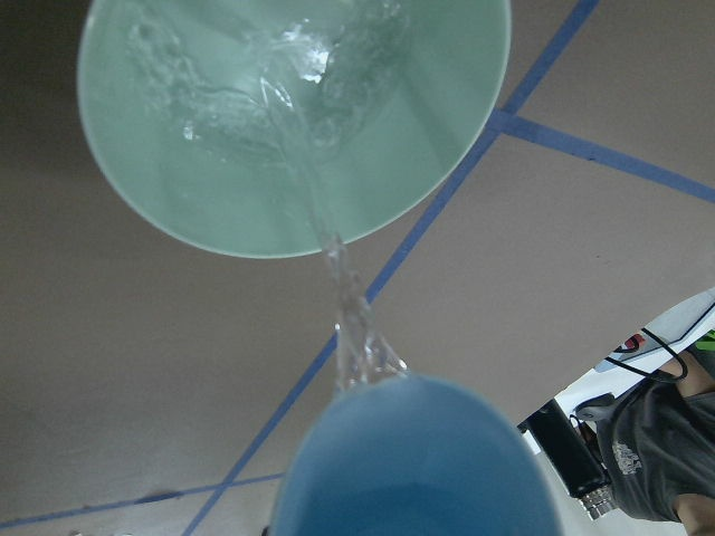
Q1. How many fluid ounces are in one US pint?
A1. One US pint is 16 US fluid ounces.

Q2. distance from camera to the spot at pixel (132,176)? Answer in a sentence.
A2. From where the picture was taken, the spot at pixel (132,176) is about 5.7in away.

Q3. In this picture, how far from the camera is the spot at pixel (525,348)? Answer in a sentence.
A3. From where the picture was taken, the spot at pixel (525,348) is about 18.5in away.

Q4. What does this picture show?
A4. Clear liquid streams between a blue container and a pale green bowl above a brown surface marked with blue lines, with a person in dark clothing partly visible at the side.

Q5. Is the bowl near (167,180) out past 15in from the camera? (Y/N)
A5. N.

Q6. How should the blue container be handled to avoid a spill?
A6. Grip it firmly and tilt it slowly.

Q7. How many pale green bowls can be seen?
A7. There is one pale green bowl.

